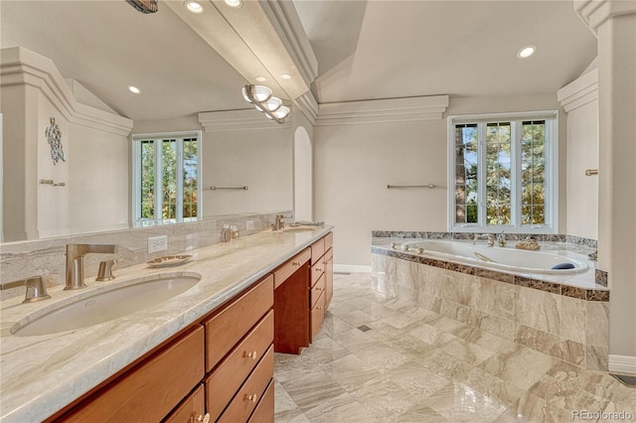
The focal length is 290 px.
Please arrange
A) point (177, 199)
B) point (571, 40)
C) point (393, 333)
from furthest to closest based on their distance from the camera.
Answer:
point (571, 40) > point (393, 333) > point (177, 199)

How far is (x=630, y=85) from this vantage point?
1798 millimetres

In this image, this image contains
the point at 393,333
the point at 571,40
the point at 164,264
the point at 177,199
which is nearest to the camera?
the point at 164,264

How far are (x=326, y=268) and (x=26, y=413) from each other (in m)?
2.39

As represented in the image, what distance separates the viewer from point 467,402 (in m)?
1.59

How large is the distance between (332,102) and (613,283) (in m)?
3.62

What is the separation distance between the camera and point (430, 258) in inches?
116

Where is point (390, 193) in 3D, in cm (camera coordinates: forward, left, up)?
(423, -106, 27)

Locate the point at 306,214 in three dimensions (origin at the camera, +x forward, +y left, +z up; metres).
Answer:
(4.06, 0.16, -0.05)

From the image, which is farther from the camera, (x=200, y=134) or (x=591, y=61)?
(x=591, y=61)

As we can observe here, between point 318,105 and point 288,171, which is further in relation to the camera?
point 318,105

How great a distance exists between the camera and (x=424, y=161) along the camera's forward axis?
161 inches

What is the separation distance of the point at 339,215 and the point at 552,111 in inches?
122

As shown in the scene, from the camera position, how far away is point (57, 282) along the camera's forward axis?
2.99 feet

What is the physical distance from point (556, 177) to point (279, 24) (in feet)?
12.7

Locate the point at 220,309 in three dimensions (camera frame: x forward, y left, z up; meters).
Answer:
(0.87, 0.30, -0.30)

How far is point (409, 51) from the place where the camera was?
325 cm

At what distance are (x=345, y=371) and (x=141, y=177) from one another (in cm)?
167

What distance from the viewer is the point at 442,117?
4.02 metres

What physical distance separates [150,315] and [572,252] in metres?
4.01

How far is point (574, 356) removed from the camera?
191 centimetres

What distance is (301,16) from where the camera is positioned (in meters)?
2.70
